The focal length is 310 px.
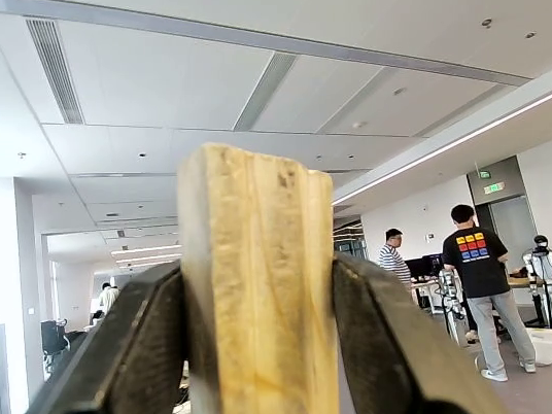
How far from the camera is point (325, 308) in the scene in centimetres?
8.2

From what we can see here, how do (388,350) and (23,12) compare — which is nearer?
(388,350)

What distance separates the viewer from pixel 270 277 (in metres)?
0.076

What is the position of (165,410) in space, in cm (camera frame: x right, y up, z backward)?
(-2.4, -4.4, -6.4)

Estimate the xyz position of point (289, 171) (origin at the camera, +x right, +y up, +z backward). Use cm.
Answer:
(0.4, 0.9, -8.5)

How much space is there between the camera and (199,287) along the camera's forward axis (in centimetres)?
7.3

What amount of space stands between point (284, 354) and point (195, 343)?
22 mm

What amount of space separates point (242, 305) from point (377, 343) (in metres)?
0.031

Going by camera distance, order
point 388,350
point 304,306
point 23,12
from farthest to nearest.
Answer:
point 23,12 > point 304,306 > point 388,350

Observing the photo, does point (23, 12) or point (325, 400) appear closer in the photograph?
point (325, 400)

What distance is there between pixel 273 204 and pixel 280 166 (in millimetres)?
11

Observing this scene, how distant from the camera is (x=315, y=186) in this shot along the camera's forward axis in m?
0.087

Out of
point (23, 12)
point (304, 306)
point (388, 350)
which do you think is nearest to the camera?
point (388, 350)

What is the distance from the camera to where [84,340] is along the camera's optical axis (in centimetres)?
5.8

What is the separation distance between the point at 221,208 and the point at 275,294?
25 mm

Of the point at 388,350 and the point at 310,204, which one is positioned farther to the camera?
the point at 310,204

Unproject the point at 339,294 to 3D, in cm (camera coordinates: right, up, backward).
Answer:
(1.7, -2.3, -8.2)

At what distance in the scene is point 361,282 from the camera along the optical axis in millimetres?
72

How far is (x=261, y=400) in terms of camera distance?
0.072 m

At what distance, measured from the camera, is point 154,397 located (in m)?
0.062

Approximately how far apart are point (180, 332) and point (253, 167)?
45 mm

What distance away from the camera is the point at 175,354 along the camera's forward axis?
0.072m

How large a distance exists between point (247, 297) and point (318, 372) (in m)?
0.029
